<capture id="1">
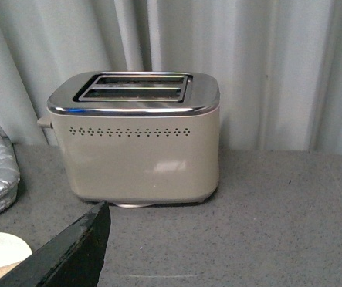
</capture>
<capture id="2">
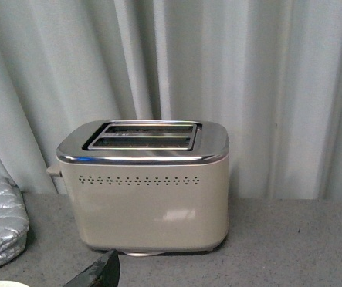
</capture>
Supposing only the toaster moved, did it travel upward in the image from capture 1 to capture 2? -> no
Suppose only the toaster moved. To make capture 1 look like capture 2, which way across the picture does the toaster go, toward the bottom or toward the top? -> toward the bottom
